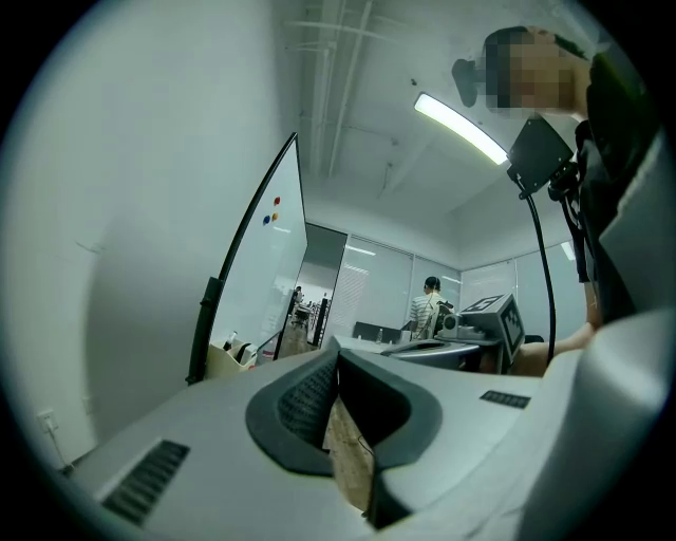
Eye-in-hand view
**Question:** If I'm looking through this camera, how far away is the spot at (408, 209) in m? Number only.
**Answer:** 2.79

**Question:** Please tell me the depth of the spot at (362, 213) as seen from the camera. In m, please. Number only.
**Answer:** 2.61

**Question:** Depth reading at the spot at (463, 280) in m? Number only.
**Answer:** 2.70

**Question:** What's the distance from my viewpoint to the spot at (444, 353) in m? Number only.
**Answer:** 0.12

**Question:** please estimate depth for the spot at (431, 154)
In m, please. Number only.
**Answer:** 1.91

